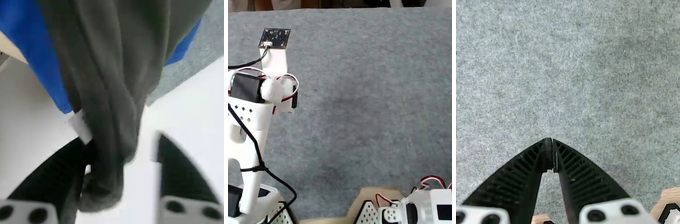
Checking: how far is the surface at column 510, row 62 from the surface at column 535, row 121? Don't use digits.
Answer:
Eight centimetres
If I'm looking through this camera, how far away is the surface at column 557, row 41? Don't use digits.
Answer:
Twenty-seven centimetres
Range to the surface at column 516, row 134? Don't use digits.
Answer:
Twenty-eight centimetres
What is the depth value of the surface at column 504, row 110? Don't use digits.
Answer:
Twenty-seven centimetres
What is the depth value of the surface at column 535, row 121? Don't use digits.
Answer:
Twenty-eight centimetres
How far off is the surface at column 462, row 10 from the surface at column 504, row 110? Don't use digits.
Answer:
Thirteen centimetres
